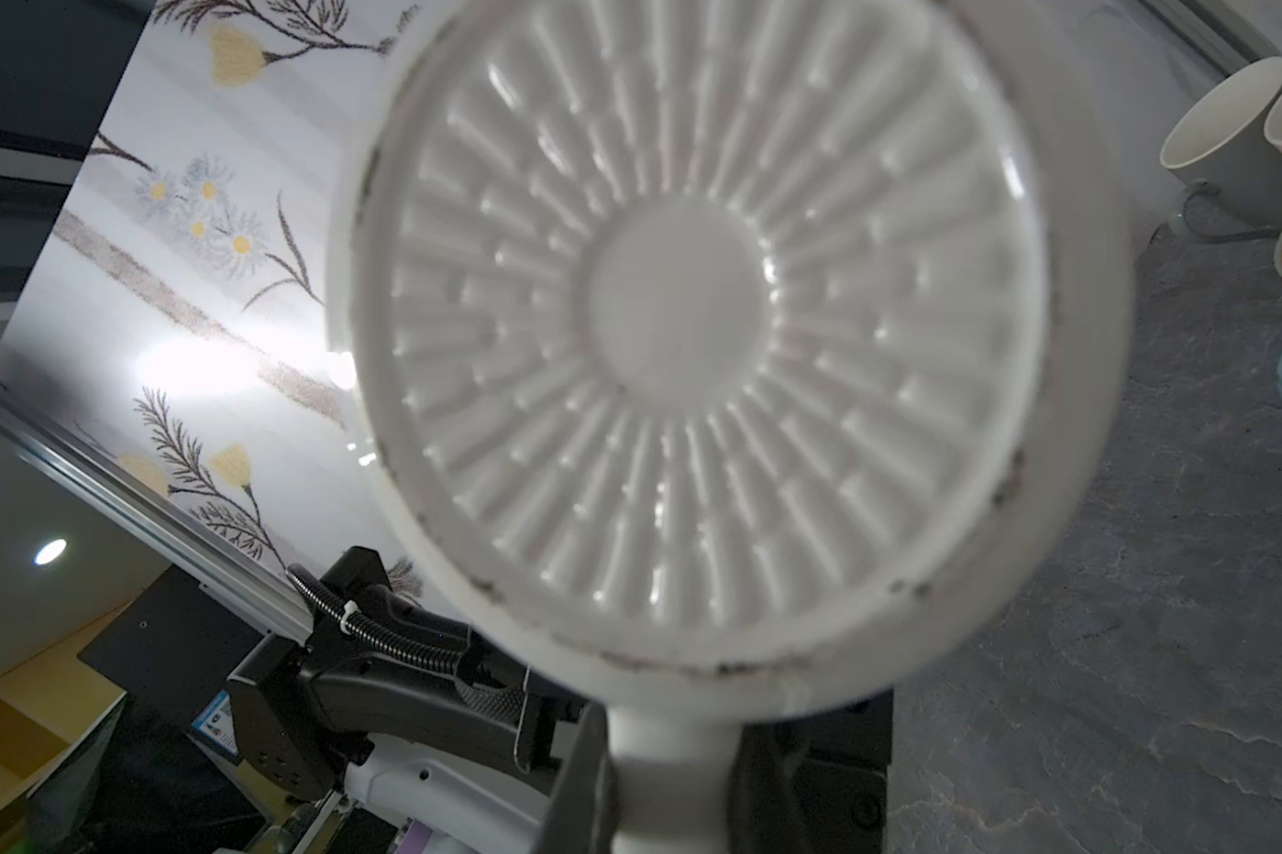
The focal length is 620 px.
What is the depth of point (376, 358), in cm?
7.2
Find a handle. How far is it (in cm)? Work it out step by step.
Location: (673, 760)
Endpoints: (619, 819), (727, 831)
Size in pixels = √((727 − 619)² + (831 − 819)²) = 109 px
Real size ≈ 1.3 cm
Distance from the camera = focal length × real size ÷ size in pixels = 620 × 1.3 ÷ 109 = 7.4 cm
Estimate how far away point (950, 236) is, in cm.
6.1
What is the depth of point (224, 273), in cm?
68.9
